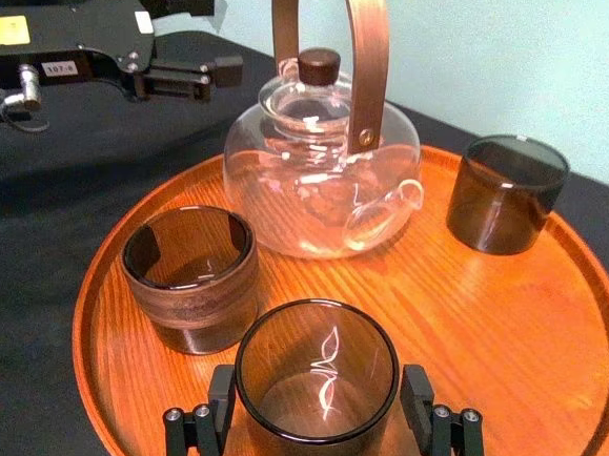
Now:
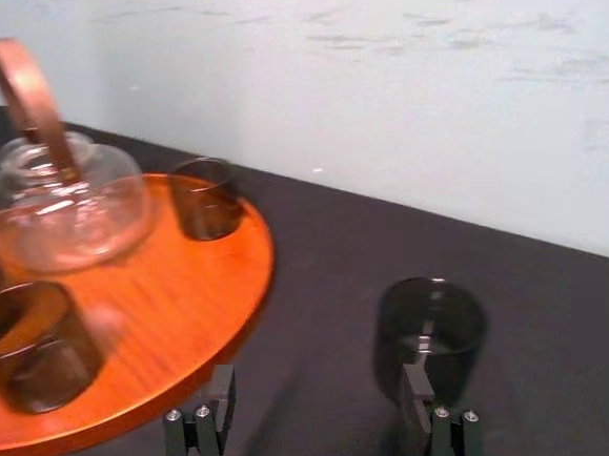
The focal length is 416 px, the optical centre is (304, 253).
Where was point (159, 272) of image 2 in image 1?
[433, 290]
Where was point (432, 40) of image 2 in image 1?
out of view
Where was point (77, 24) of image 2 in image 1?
out of view
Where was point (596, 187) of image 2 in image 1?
out of view
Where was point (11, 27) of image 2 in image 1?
out of view
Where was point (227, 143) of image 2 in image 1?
[491, 112]
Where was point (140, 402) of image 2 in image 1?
out of view
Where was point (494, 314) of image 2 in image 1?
out of view
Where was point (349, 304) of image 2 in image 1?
out of view
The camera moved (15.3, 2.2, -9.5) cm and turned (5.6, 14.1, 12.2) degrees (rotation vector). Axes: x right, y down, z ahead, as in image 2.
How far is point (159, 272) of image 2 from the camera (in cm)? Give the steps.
Same point in image 1: (433, 290)
Lens distortion: small
Corrected for the turn = (433, 290) rotated by (-5.6, -14.1, -12.2) degrees = (337, 312)
Disparity in x = 337 - 159 = 178 px
Pixels from centre = 337 - 304 = 33 px
Depth = (focal length * move right - pixels from centre * move ahead) / disparity = (416 * 15.3 - 33 * (-9.5)) / 178 = (6364.8 - (-313.5)) / 178 = 6678.3 / 178 = 37.5 cm
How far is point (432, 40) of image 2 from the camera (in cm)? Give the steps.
Same point in image 1: out of view, so can't triangulate
Depth: about 36.3 cm
